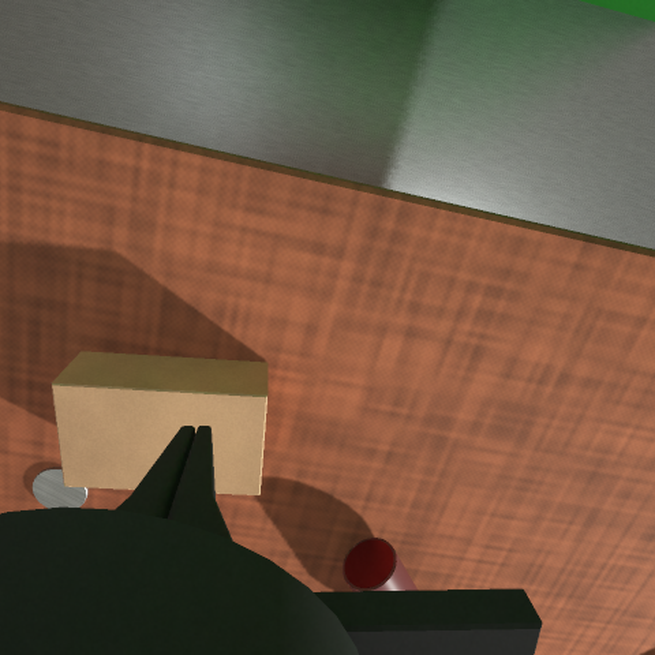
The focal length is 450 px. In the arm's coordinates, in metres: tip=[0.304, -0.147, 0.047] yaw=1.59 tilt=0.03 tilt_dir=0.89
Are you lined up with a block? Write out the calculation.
Block: at (148, 410)
Where the gripper would land: (219, 346)
Offset right in the picture ≈ -0.022 m
Offset up in the picture ≈ -0.012 m
Picture right, in the arm's axes = (cos(yaw), sin(yaw)) = (cos(1.59), sin(1.59)) = (-0.019, 1.000)
Picture up, in the arm's axes = (-sin(yaw), cos(yaw)) = (-1.000, -0.019)
Move = offset right * picture right + offset up * picture up = -0.022 * (-0.019, 1.000) + (-0.012) * (-1.000, -0.019) = (0.012, -0.022) m
Goal = tip + move = (0.304, -0.147) + (0.012, -0.022) = (0.316, -0.169) m
Length of the move = sqrt(0.012^2 + (-0.022)^2) = 0.025 m
Lined up (within 0.02 m)? 0.025 >= 0.02, so no
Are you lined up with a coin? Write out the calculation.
Coin: at (55, 491)
Where the gripper would land: (219, 346)
Offset right in the picture ≈ -0.076 m
Offset up in the picture ≈ -0.067 m
Picture right, in the arm's axes = (cos(yaw), sin(yaw)) = (cos(1.59), sin(1.59)) = (-0.019, 1.000)
Picture up, in the arm's axes = (-sin(yaw), cos(yaw)) = (-1.000, -0.019)
Move = offset right * picture right + offset up * picture up = -0.076 * (-0.019, 1.000) + (-0.067) * (-1.000, -0.019) = (0.068, -0.075) m
Goal = tip + move = (0.304, -0.147) + (0.068, -0.075) = (0.372, -0.222) m
Length of the move = sqrt(0.068^2 + (-0.075)^2) = 0.101 m
Lined up (within 0.02 m)? 0.101 >= 0.02, so no
